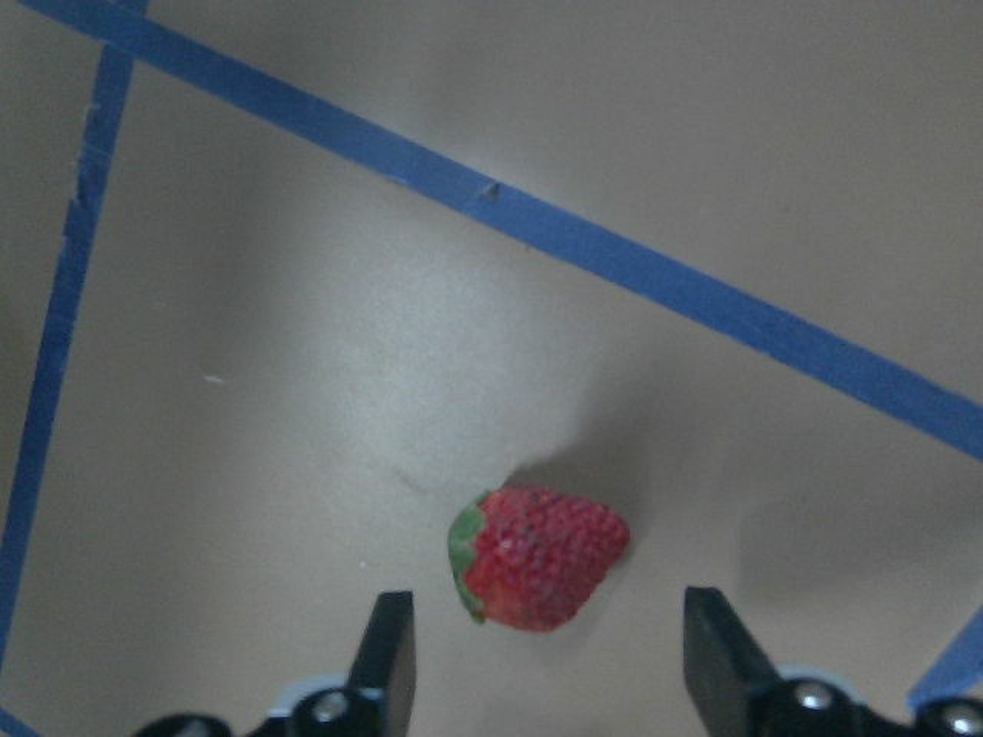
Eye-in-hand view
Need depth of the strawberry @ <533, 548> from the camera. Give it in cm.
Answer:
14.7 cm
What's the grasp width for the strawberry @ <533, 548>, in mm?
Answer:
35 mm
